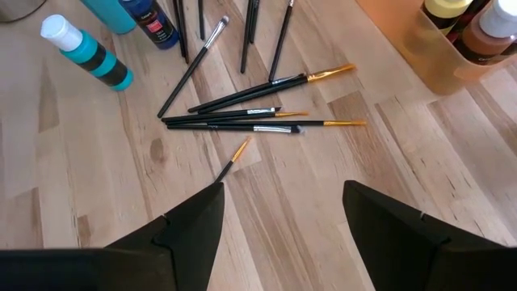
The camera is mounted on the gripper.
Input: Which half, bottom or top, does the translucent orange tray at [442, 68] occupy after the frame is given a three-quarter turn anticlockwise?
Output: Bottom.
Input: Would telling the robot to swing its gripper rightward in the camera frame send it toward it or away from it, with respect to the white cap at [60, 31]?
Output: Away from it.
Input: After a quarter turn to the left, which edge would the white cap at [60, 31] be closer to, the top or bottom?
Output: Bottom.
